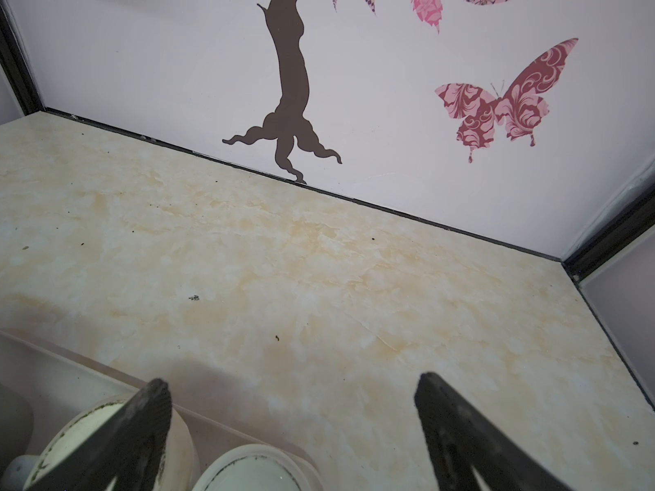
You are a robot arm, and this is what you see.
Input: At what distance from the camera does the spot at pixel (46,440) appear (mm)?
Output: About 205 mm from the camera.
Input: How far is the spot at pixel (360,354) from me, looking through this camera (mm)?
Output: Maybe 337 mm.
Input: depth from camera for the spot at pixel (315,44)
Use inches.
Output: Maybe 17.6 in.
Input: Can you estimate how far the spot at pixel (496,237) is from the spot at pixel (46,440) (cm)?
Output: Straight line: 71.9 cm.
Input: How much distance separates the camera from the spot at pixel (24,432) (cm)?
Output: Roughly 19.6 cm from the viewpoint.
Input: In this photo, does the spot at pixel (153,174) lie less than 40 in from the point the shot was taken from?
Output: yes
